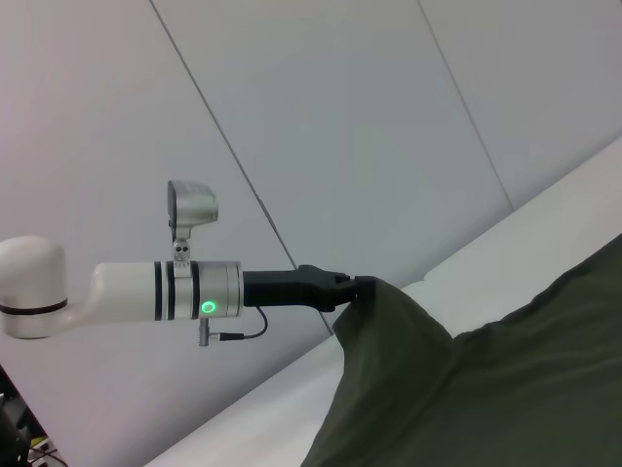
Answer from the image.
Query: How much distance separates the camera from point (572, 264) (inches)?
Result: 26.9
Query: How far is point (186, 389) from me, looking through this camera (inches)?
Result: 32.4
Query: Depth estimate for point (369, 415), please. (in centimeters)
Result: 52.7
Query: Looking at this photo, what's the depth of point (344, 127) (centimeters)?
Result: 90.0
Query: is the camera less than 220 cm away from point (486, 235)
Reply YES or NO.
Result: YES
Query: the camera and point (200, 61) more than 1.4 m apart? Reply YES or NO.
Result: NO
